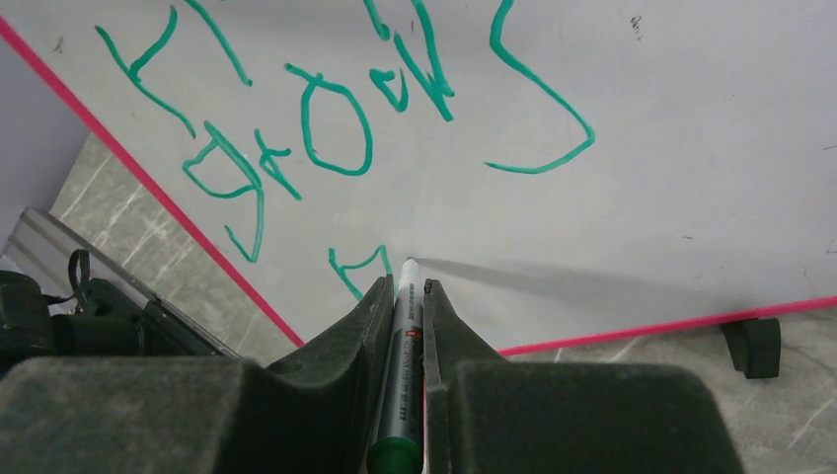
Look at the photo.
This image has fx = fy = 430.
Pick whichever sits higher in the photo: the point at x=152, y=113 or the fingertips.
the point at x=152, y=113
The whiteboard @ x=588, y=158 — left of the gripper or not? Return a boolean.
false
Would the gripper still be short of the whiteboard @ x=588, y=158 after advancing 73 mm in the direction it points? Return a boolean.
false
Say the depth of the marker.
75 mm
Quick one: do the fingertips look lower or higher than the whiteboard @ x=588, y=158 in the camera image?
lower
